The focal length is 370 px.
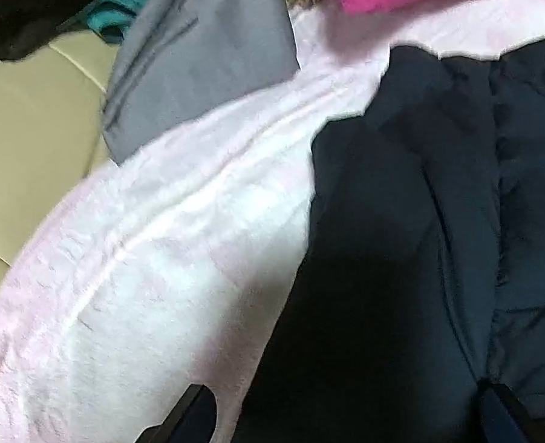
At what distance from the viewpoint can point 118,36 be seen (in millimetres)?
452

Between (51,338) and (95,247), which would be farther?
(95,247)

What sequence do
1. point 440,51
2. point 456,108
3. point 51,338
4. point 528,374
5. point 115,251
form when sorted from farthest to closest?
point 440,51 > point 115,251 > point 51,338 > point 456,108 > point 528,374

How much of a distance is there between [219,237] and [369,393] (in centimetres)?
17.1

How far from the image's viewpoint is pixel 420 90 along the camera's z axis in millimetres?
199

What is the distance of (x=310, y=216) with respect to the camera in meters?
0.209

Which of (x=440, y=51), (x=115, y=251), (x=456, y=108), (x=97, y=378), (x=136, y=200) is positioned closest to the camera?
(x=456, y=108)

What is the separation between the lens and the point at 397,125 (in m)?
0.176

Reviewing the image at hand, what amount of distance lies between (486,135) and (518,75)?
98 mm

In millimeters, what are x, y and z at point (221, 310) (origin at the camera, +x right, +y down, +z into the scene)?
(-30, 50, 208)

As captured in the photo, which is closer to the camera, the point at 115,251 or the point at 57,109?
the point at 115,251

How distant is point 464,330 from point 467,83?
171mm

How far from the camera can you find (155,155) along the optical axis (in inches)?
15.30

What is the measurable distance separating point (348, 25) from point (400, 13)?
0.072 m

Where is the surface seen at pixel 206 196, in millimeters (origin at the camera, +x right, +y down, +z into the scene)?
(-53, -21, 294)

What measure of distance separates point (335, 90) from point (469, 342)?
0.964ft

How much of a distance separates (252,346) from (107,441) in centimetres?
10.8

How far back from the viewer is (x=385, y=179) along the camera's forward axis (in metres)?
0.149

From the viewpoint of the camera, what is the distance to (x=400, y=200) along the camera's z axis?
137mm

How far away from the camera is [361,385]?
4.05 inches

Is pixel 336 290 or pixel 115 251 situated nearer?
pixel 336 290

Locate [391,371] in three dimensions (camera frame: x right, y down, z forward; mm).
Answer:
(35, 45, 101)

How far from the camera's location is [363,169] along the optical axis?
15.9cm
